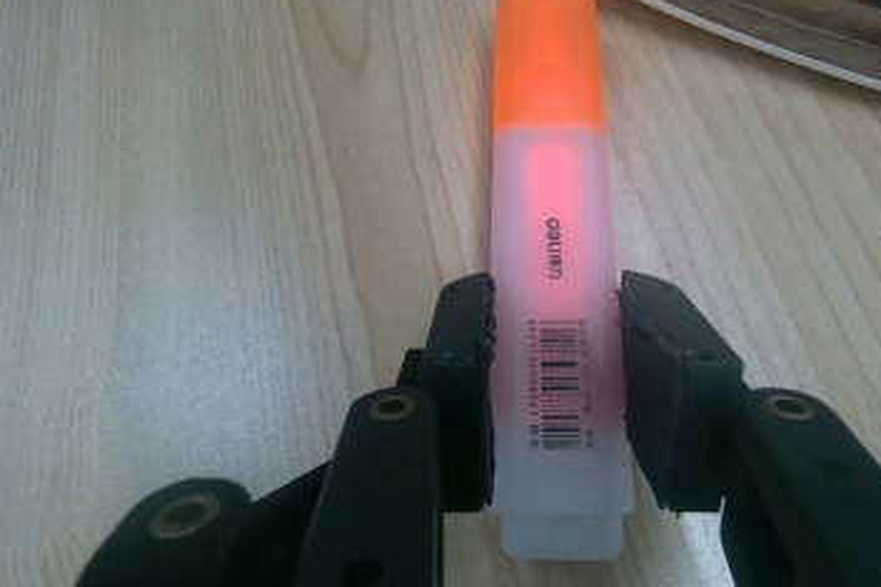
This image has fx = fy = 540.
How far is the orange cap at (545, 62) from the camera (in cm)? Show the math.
Physical span ≈ 2.0 cm
Endpoints: (495, 62), (600, 62)
Span in pixels = 600 − 495 = 105 px
Distance from the camera = focal length × physical span ÷ span in pixels = 540 × 2.0 ÷ 105 = 10.3 cm
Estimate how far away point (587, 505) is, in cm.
7.4
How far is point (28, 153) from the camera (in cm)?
13.4
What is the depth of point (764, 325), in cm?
11.4
